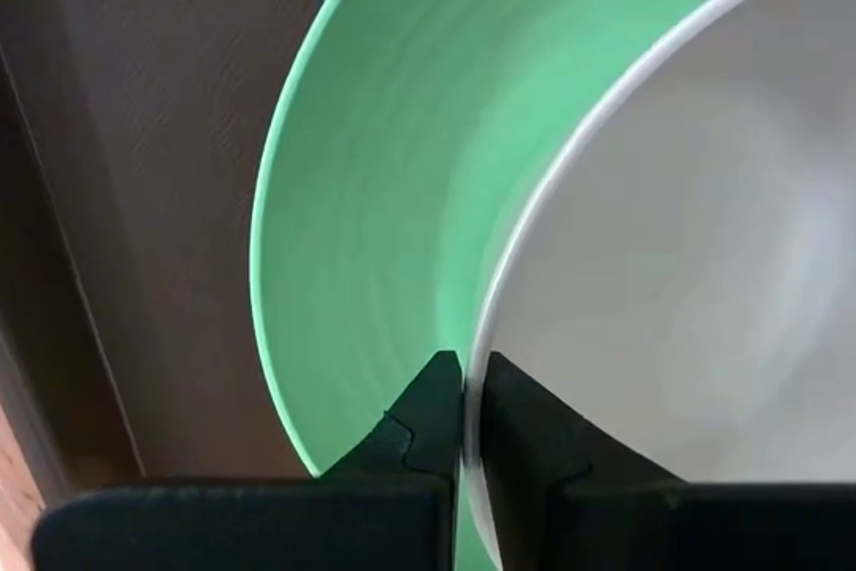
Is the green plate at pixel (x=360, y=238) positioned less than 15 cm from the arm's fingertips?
Yes.
